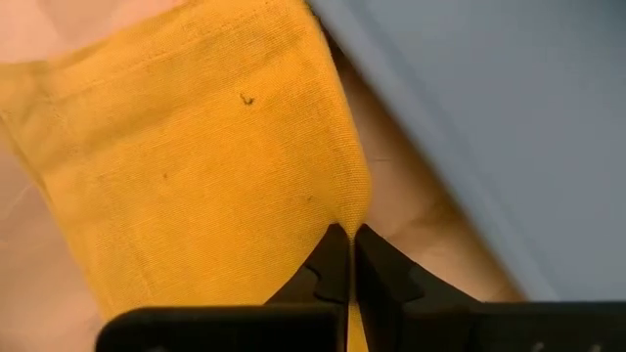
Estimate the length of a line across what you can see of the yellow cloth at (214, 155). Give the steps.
Physical size ≈ 12.7 cm
Edge pixels: (52, 210), (347, 112)
Size in the image = √((347 - 52)² + (210 - 112)²) = 311 px
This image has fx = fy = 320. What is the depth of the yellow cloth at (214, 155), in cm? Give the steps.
Distance = focal length × physical size / size in the image = 320 × 12.7 / 311 = 13.1 cm
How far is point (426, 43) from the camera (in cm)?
12.4
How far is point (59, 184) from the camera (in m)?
0.127
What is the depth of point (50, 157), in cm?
12.5
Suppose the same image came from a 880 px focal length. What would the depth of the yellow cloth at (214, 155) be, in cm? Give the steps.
Distance = focal length × physical size / size in the image = 880 × 12.7 / 311 = 35.9 cm
